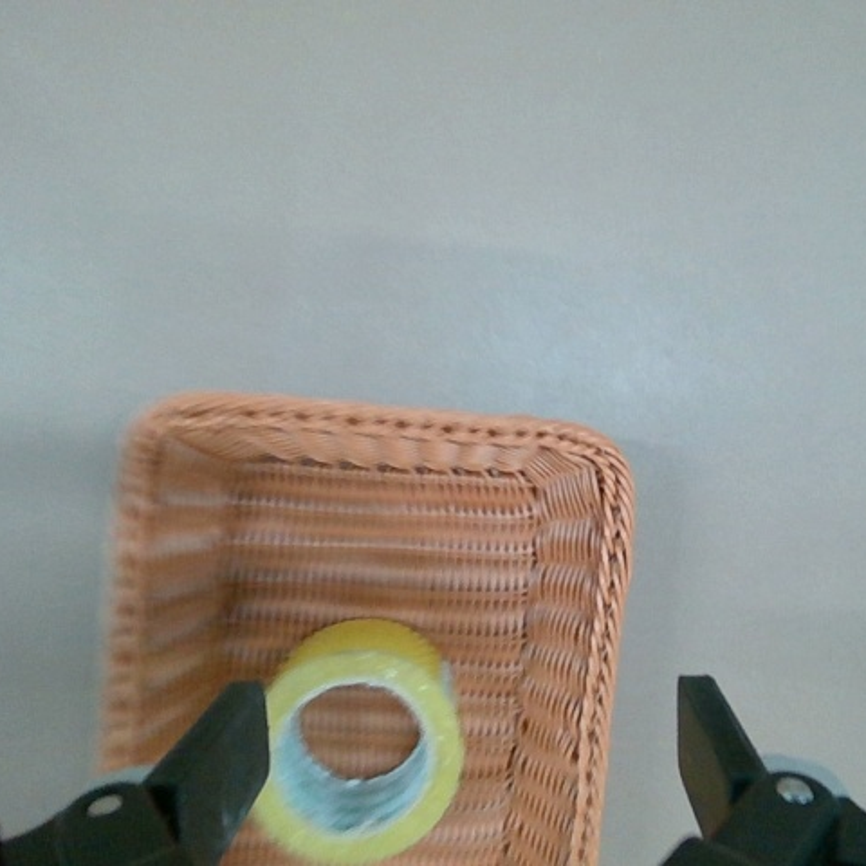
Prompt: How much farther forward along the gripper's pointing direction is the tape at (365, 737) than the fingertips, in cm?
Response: 22.1 centimetres

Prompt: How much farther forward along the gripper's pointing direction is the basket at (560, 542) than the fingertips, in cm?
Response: 21.9 centimetres

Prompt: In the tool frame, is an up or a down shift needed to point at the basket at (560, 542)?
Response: down

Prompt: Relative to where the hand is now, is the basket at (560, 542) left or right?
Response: right

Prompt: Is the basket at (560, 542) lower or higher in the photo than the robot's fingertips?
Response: higher

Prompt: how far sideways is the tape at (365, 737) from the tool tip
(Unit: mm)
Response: left: 75 millimetres

